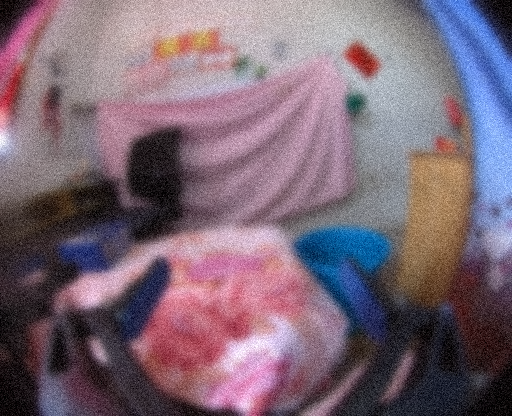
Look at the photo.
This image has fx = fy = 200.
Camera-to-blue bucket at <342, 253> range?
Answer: about 59.0 cm
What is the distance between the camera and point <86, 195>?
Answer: about 94.3 cm
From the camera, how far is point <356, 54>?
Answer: about 120.9 cm
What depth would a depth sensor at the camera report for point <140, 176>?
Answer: about 115.4 cm
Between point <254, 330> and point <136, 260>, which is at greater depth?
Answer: point <136, 260>
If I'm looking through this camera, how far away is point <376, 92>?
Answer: about 128.9 cm
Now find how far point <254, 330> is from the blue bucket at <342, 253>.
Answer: about 51.0 cm
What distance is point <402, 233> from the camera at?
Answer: about 138.7 cm
